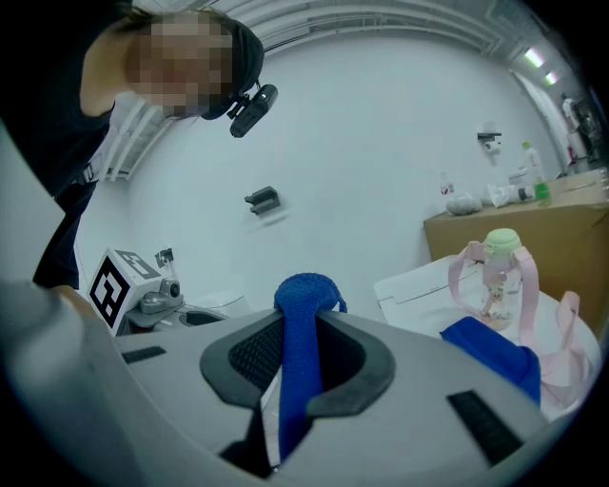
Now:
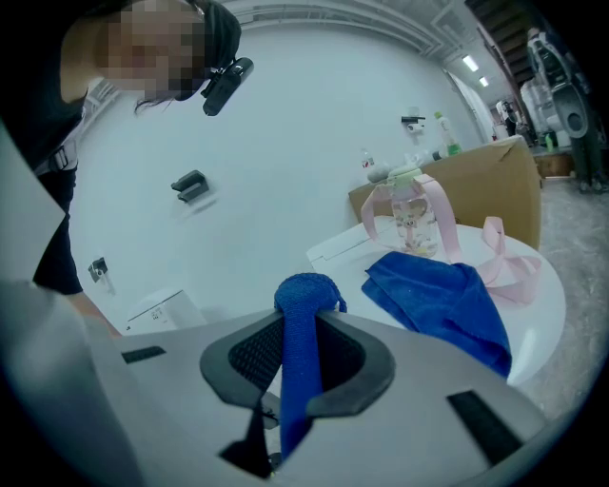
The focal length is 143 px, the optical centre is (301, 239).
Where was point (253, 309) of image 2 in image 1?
hidden
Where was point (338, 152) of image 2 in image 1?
[414, 175]
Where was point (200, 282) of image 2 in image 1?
[260, 289]
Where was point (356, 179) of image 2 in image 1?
[432, 205]
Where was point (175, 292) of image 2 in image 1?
[237, 297]
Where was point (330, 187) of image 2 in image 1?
[404, 214]
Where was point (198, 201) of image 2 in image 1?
[269, 215]
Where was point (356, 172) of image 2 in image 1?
[433, 197]
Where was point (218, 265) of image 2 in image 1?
[280, 278]
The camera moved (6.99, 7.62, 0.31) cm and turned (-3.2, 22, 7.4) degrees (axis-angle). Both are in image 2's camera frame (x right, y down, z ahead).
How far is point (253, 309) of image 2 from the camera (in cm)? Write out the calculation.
Same point in image 1: hidden, so can't triangulate
Estimated depth ≈ 81.9 cm
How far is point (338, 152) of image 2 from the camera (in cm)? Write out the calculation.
Same point in image 1: (414, 175)
Lens distortion: too large to triangulate
Estimated depth ≈ 80.7 cm
